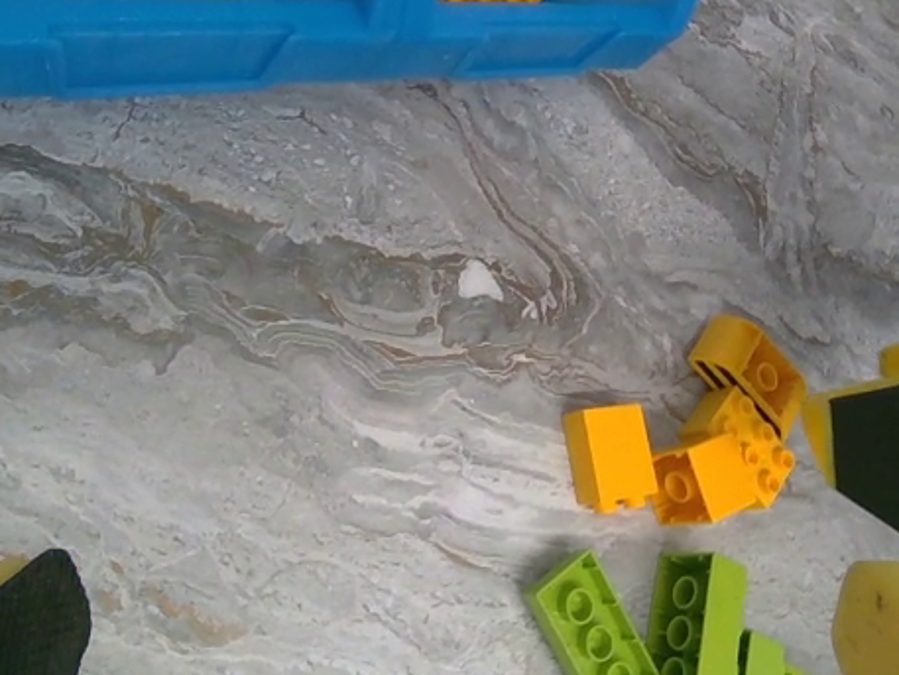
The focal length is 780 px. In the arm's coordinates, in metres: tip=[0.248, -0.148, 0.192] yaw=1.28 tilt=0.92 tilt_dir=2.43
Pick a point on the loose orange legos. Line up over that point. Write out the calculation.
Loose orange legos: pixel (687, 441)
Going straight down, the gripper lands at: (182, 605)
Offset right in the picture ≈ 0.211 m
Offset up in the picture ≈ 0.070 m
Picture right, in the arm's axes = (cos(yaw), sin(yaw)) = (cos(1.28), sin(1.28)) = (0.287, 0.958)
Picture up, in the arm's axes = (-sin(yaw), cos(yaw)) = (-0.958, 0.287)
Move = offset right × picture right + offset up × picture up = 0.211 × (0.287, 0.958) + 0.070 × (-0.958, 0.287) = (-0.007, 0.222) m
Goal = tip + move = (0.248, -0.148) + (-0.007, 0.222) = (0.241, 0.074) m
Length of the move = √((-0.007)² + 0.222²) = 0.222 m
Lined up before the move (within 0.02 m)? 0.222 ≥ 0.02, so no
